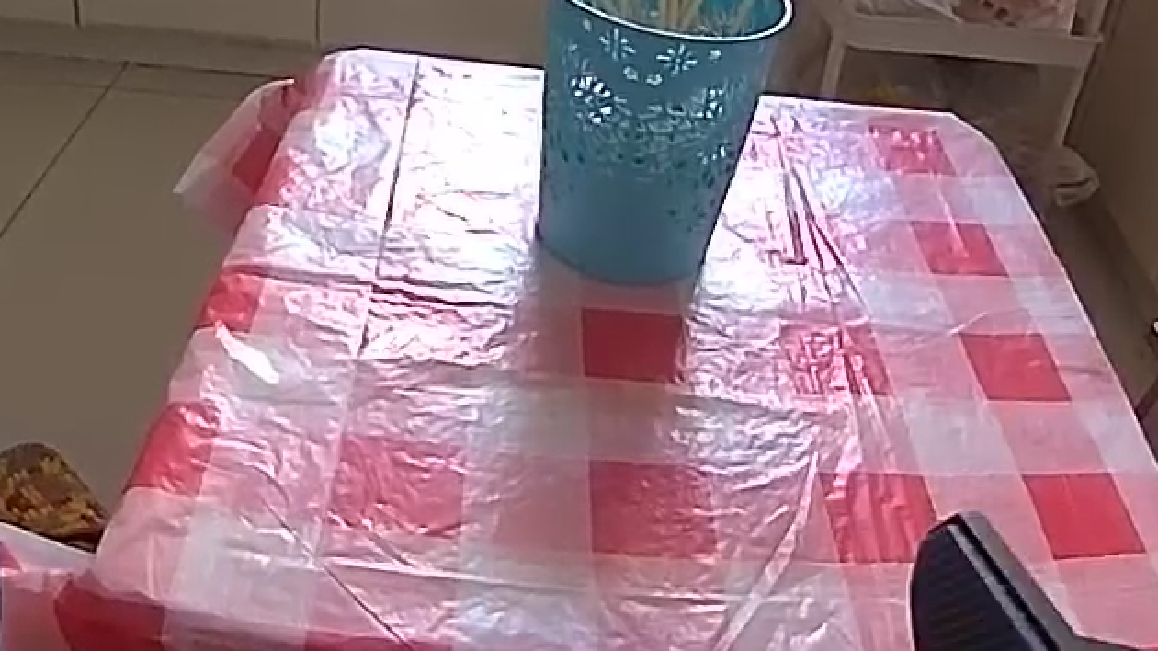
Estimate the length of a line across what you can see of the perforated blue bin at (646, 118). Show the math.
True size ≈ 10.8 cm
Edges: (544, 95), (745, 136)
Size in pixels = √((745 - 544)² + (136 - 95)²) = 205 px
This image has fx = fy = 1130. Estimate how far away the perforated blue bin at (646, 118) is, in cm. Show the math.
Depth = focal length × true size / size in pixels = 1130 × 10.8 / 205 = 59.5 cm
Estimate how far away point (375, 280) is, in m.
0.607
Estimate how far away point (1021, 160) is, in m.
1.339
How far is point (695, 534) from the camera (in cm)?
47.1
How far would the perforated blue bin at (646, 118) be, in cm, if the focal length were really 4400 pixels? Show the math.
Depth = focal length × true size / size in pixels = 4400 × 10.8 / 205 = 231.8 cm
